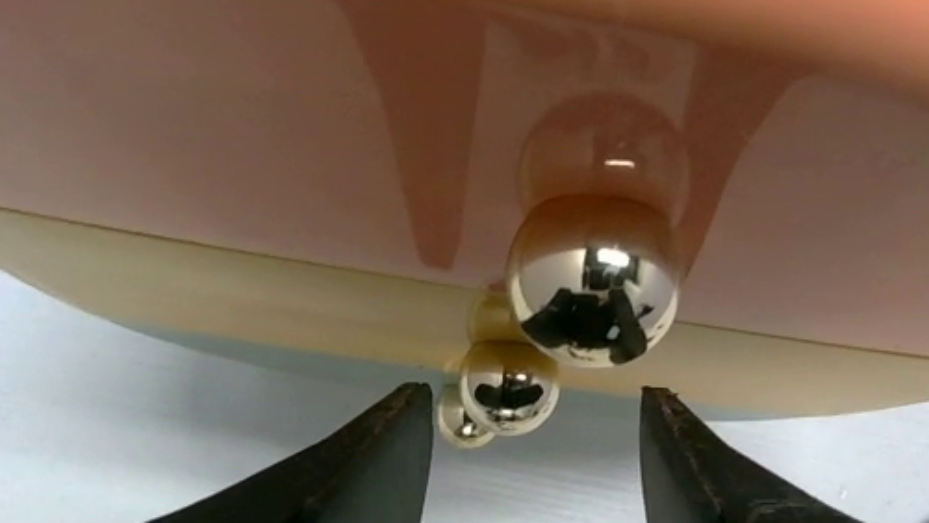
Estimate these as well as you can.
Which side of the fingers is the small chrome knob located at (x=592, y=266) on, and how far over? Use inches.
0.4 inches to the right

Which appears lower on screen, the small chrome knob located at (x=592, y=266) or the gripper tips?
the gripper tips

